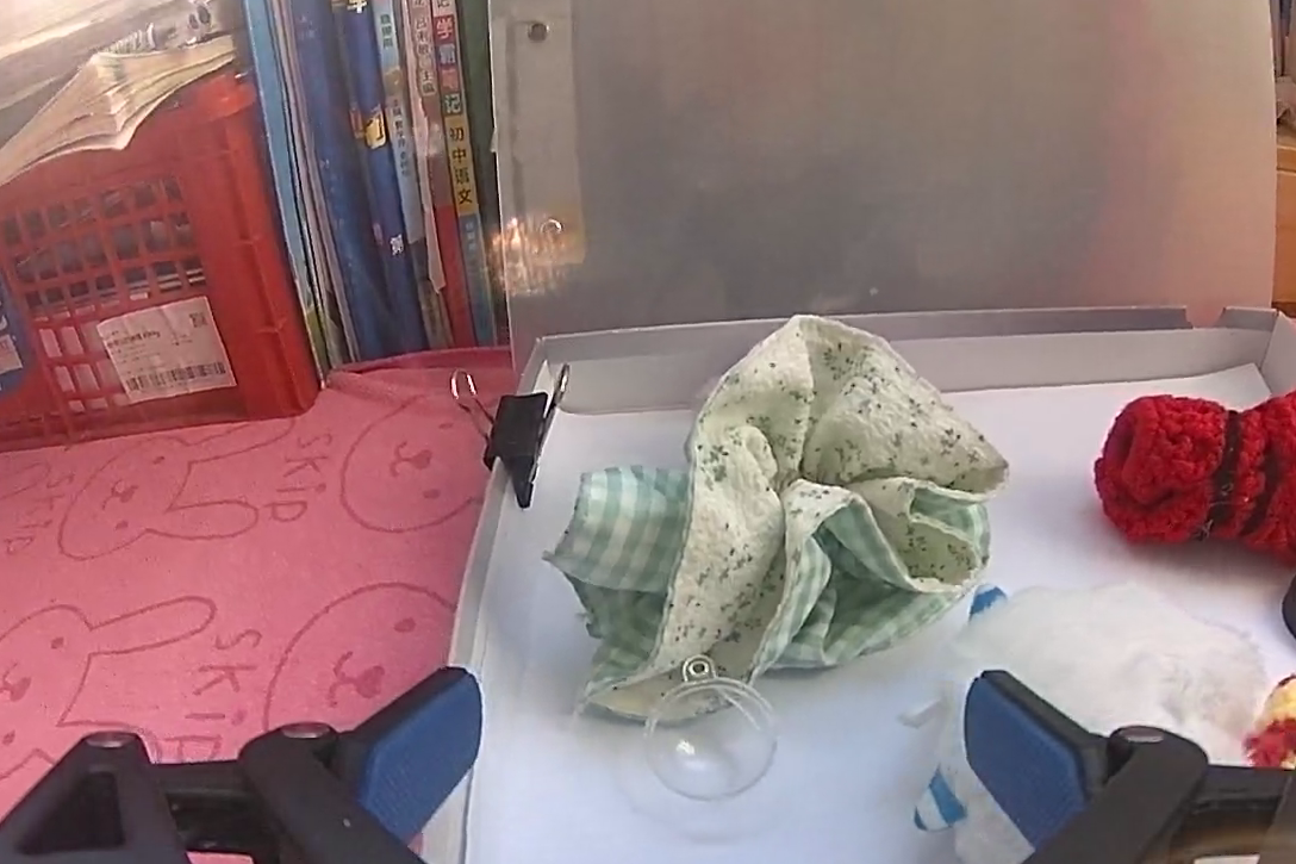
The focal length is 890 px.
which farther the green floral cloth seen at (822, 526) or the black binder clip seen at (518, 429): The black binder clip
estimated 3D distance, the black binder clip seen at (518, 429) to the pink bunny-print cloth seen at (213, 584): 120 mm
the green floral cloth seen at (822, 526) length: 111 mm
